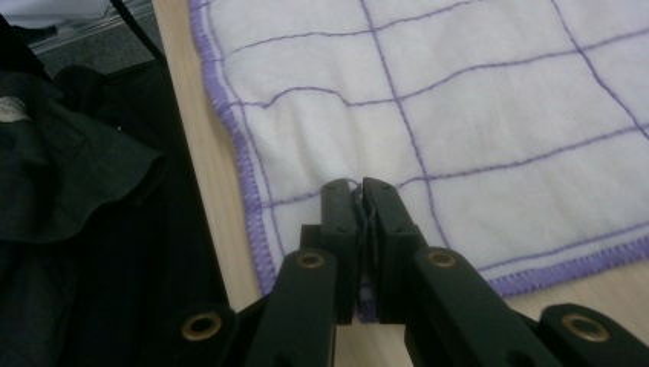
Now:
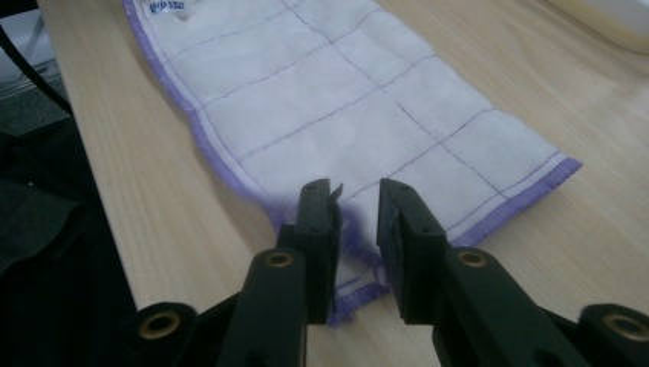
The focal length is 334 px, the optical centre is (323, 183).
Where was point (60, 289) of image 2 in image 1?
[139, 237]
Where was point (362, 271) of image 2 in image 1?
hidden
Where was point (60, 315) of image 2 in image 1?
[139, 262]
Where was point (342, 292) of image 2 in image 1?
hidden
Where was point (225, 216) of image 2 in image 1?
hidden
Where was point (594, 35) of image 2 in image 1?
out of view
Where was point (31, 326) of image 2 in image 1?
[114, 267]
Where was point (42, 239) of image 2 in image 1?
[126, 185]
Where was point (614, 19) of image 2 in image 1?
out of view
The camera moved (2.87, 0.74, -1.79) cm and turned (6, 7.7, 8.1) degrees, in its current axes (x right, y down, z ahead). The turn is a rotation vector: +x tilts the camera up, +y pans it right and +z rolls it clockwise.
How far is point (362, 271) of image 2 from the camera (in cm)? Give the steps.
Match in image 1: hidden, so can't triangulate
Depth ≈ 11.8 cm
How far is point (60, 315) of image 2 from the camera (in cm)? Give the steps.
Match in image 1: (139, 262)
Lens distortion: small
Corrected for the turn = (139, 262) rotated by (-6, -7.7, -8.1) degrees = (85, 341)
Parallax in y = 341 - 315 = 26 px
Pixels from centre = 341 - 183 = 158 px
Depth = (focal length · move down - pixels from centre · move ahead) / parallax = (334 · 0.74 - 158 · (-1.79)) / 26 = (247.16 - (-282.82)) / 26 = 529.98 / 26 = 20.4 cm
